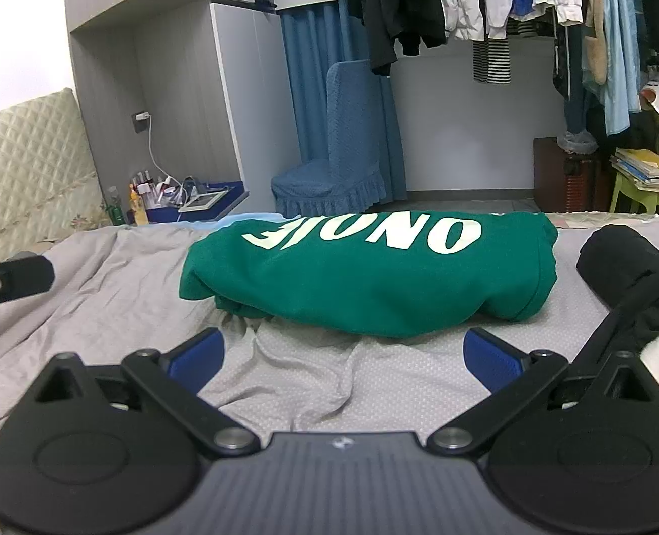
the surface at (352, 227) depth estimate = 51 cm
estimated depth of the black garment at (641, 273) = 35 cm
farthest of the surface at (275, 191) and the surface at (232, 228) = the surface at (275, 191)
nearer item, the surface at (332, 380) vs the surface at (366, 2) = the surface at (332, 380)
